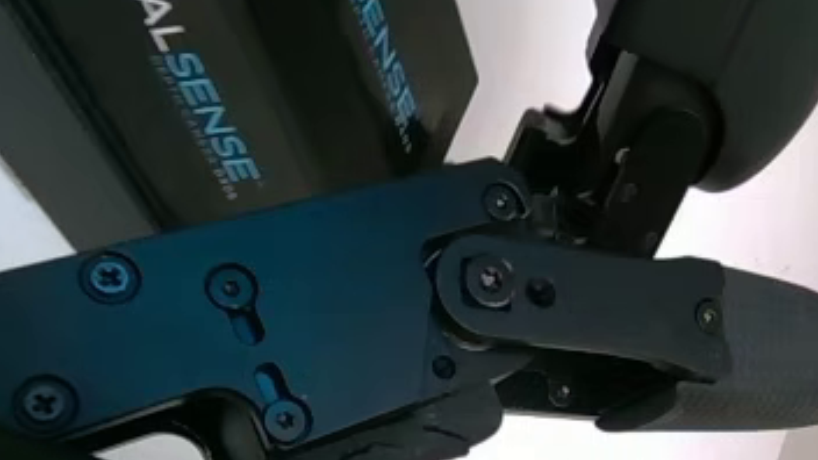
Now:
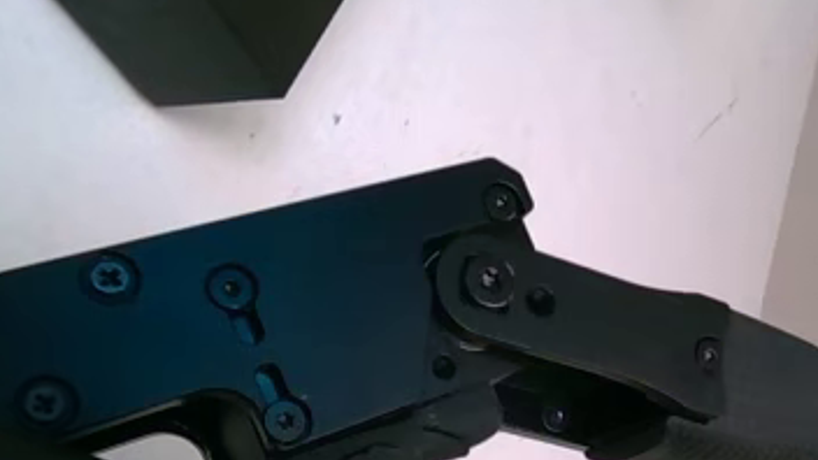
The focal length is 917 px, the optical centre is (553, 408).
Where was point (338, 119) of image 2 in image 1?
hidden
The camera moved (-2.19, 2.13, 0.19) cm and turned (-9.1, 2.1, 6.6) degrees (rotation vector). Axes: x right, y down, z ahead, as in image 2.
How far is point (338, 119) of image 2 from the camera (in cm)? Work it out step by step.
Match in image 1: hidden, so can't triangulate
Depth by eye: about 29.0 cm
